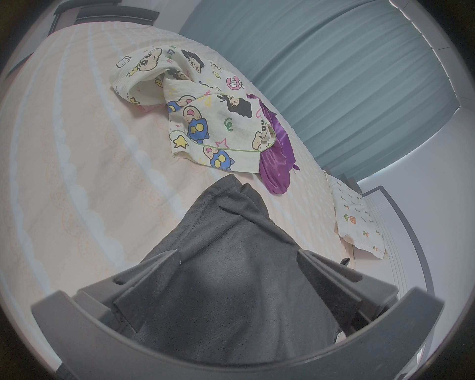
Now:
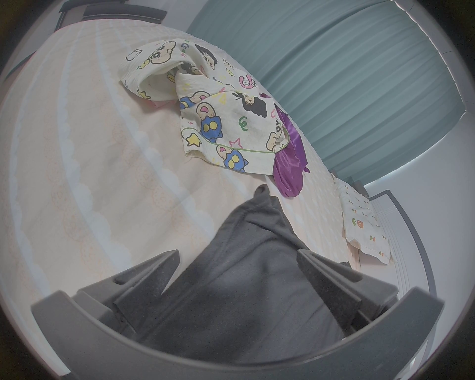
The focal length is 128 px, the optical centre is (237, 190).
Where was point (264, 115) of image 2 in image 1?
[249, 115]
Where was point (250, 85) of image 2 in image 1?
[237, 86]
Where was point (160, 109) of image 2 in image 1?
[149, 113]
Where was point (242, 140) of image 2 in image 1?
[228, 140]
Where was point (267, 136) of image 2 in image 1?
[252, 135]
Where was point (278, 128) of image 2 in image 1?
[264, 128]
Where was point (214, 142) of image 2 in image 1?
[201, 143]
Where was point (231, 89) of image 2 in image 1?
[217, 92]
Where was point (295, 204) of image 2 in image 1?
[283, 201]
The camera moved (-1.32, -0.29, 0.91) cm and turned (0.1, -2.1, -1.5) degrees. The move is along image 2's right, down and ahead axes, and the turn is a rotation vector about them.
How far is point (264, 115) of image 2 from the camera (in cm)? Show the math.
Same point in image 1: (249, 115)
Lens distortion: too large to triangulate
Depth: about 19.0 cm
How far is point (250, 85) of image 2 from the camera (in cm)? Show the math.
Same point in image 1: (237, 86)
Lens distortion: too large to triangulate
Depth: about 22.8 cm
